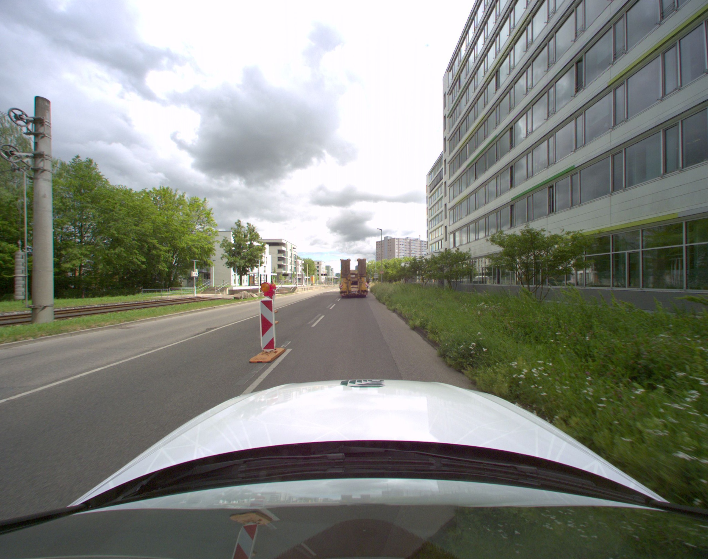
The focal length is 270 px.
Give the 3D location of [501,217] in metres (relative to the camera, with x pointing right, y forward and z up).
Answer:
(13.47, 24.02, 5.58)

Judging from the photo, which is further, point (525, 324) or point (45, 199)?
point (45, 199)

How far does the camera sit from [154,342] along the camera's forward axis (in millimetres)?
7274

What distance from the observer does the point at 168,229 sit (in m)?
39.5

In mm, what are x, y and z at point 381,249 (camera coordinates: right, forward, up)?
(3698, 35439, 4012)

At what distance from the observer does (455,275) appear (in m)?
18.2

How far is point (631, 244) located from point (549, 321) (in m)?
14.2

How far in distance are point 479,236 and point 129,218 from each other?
41066mm

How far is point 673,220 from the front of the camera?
423 inches

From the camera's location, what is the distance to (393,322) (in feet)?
31.5

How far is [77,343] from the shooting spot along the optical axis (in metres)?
7.37

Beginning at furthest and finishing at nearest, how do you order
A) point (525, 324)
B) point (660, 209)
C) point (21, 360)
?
point (660, 209) > point (21, 360) > point (525, 324)

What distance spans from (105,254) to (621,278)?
163 ft

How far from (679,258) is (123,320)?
72.3 feet

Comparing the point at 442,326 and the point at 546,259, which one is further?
the point at 546,259

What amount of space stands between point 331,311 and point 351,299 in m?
9.32

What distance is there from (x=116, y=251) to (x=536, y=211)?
43.0m

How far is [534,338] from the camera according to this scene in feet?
15.0

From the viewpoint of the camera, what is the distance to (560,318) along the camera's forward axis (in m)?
4.67

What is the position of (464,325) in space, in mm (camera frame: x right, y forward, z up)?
(2174, 5159, -878)

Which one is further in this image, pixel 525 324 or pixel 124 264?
pixel 124 264

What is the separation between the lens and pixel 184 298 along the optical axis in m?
29.2

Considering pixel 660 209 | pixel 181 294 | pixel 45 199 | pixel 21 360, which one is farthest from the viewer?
pixel 181 294
